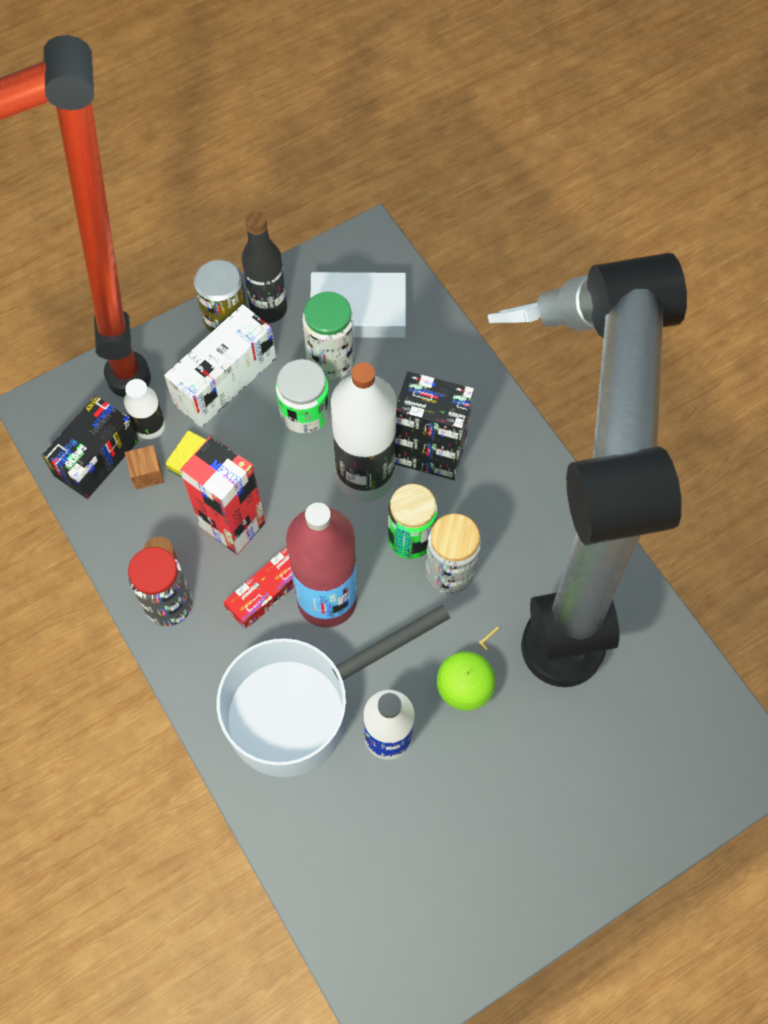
- From the camera's point of view, which is nearer: point (243, 894) or the box at (224, 494)?
= box at (224, 494)
- From the camera's point of view, which is nearer: point (696, 586) or the block at (144, 467)?
= block at (144, 467)
- what depth is point (119, 363) at
(in m)
= 1.83
- Is it more than 0.66m from the camera to point (591, 591)? Write 1 for yes and 0 for no.
= 1
- Let me know the depth of the jar at (452, 553). (in m)
= 1.65
- How far is point (132, 391) from me, looking through this camera (m)?
= 1.77
